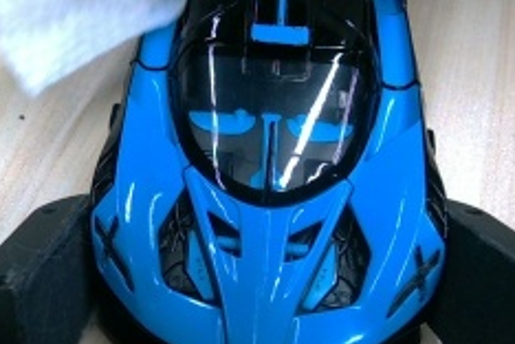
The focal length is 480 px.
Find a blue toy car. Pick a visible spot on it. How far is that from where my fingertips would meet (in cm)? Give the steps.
Where the fingertips would meet: pixel (252, 225), depth: about 11.4 cm
Blue toy car: pixel (271, 221), depth: about 8.0 cm
Forward = object depth - fingertip depth = 8.0 - 11.4 = -3.4 cm
Right of the fingertips: about 0.1 cm
Down from the fingertips: about -0.3 cm
Distance = sqrt(forward^2 + right^2 + down^2) = sqrt((-3.4)^2 + 0.1^2 + (-0.3)^2) = 3.4 cm
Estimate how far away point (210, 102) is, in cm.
8.9
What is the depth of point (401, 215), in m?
0.080
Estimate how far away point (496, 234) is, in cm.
7.3
